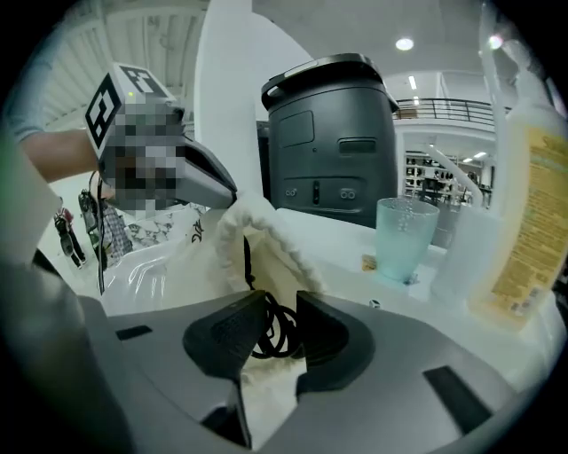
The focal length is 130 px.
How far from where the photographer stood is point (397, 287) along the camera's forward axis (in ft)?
0.45

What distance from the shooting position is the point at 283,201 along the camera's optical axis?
0.61 meters

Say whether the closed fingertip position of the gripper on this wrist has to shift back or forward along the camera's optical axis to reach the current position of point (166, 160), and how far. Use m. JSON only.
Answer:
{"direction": "back", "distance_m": 0.019}

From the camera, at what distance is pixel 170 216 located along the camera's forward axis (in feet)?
1.96

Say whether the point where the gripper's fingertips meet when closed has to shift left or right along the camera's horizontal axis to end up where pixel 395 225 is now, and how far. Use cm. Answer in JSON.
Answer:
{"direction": "right", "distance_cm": 13.8}

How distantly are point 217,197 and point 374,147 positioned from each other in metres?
0.47

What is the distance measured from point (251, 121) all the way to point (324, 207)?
485mm

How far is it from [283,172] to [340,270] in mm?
478

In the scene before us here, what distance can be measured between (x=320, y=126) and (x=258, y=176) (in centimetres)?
32.8

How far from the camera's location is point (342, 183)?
1.399ft

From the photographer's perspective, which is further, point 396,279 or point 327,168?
point 327,168

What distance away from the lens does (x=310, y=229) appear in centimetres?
30.4

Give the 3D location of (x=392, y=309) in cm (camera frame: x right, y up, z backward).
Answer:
(14.5, -11.2, -13.1)

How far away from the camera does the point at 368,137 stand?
1.106 ft

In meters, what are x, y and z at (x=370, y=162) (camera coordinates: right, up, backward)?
(0.278, 0.201, -0.360)

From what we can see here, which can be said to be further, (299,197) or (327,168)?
(299,197)

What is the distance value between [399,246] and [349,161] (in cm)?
35.8

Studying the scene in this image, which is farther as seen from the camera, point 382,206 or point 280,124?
point 280,124

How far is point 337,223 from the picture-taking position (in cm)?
28.9

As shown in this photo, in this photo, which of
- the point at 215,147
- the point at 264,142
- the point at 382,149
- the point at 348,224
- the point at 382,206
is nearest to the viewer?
the point at 382,206

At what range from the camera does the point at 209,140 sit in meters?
0.41

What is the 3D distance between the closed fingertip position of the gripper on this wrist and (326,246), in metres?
0.16

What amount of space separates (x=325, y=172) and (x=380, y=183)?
190 mm

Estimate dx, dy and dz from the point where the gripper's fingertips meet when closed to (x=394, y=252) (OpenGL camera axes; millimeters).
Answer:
(148, 19, -33)

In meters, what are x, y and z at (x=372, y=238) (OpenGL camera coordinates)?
(0.165, -0.023, -0.221)

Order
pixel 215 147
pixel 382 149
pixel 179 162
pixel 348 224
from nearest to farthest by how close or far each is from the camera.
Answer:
pixel 179 162 → pixel 348 224 → pixel 382 149 → pixel 215 147

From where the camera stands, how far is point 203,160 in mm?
136
